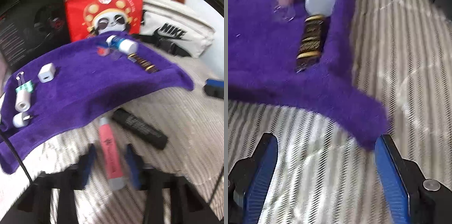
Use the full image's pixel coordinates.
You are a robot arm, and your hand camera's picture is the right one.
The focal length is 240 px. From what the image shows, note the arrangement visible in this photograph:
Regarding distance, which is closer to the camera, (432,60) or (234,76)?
(234,76)

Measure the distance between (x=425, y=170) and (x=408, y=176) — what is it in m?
0.082

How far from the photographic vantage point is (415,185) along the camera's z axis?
0.081 m

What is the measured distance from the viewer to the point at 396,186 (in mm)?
86

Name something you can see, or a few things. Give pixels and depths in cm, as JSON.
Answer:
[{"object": "purple towel", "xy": [245, 64], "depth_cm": 22.9}]

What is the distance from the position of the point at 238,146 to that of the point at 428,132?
0.156 m

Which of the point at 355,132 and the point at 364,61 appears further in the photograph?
the point at 364,61

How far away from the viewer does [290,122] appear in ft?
0.632

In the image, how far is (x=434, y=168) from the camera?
6.24 inches

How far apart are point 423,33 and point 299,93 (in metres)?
0.145

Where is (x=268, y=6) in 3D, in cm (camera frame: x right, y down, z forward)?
(-9.4, -13.7, 27.6)

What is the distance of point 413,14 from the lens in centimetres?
24.2

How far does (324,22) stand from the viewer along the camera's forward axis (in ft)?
0.771

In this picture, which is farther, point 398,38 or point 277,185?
point 398,38

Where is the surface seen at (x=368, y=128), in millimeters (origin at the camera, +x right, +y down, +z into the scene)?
(20, 12, 163)

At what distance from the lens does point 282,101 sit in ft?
0.635

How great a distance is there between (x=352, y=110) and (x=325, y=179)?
5.4 centimetres

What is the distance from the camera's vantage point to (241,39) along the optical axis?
0.826ft
